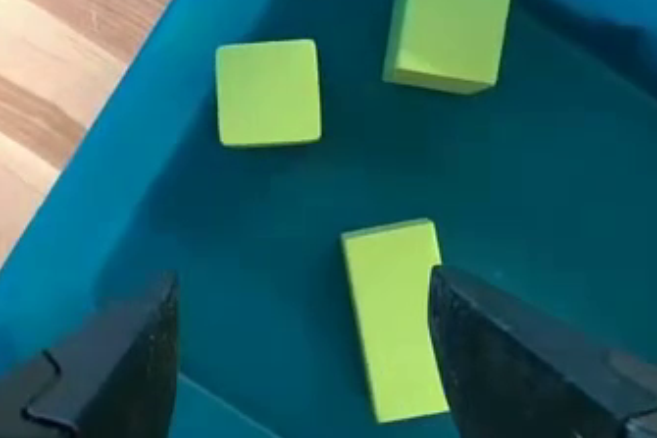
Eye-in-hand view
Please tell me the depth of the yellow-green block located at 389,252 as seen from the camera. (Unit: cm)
About 19.8 cm.
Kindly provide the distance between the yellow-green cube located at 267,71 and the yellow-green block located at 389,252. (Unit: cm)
Roughly 6.7 cm.
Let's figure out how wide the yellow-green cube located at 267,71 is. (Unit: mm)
I'd estimate 29 mm.
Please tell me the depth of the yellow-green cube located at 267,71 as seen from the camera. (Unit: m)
Looks like 0.184 m.
